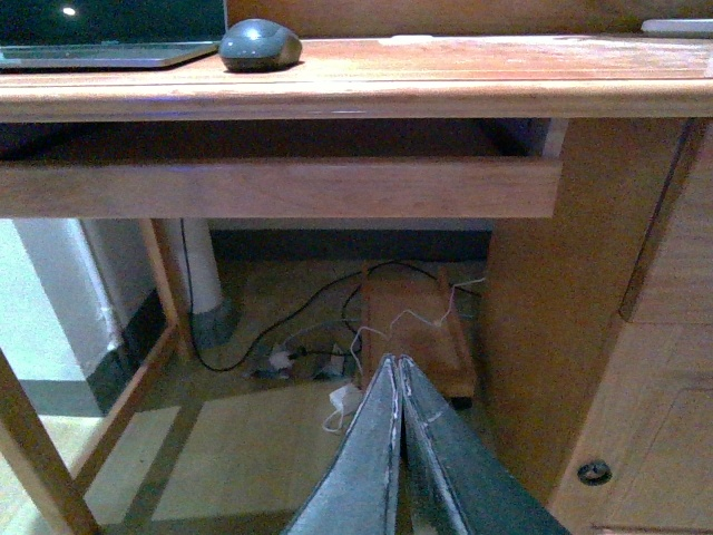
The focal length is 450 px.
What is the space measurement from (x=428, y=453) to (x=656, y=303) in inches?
17.85

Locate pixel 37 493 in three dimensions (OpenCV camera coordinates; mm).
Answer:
(-506, 349, 697)

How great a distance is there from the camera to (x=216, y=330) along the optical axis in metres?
1.26

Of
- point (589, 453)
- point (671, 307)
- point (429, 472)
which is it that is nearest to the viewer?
point (429, 472)

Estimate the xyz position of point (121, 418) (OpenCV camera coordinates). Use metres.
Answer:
(-0.540, 0.335, 1.011)

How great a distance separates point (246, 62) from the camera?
1.276ft

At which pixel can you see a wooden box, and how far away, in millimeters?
(412,323), 1248 millimeters

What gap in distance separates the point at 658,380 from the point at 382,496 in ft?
1.75

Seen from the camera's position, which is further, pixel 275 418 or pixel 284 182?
pixel 275 418

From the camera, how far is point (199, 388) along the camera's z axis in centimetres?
114.8

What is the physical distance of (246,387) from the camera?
1.15 metres

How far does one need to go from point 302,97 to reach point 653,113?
257 millimetres

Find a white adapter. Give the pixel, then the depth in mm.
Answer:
(343,401), 1091 mm

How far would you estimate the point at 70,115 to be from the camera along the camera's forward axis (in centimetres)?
34.5

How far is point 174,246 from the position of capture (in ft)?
3.68

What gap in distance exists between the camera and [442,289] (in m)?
1.38

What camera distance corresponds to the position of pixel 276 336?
1.32 m

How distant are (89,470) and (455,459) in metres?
1.08

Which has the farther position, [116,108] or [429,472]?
[116,108]
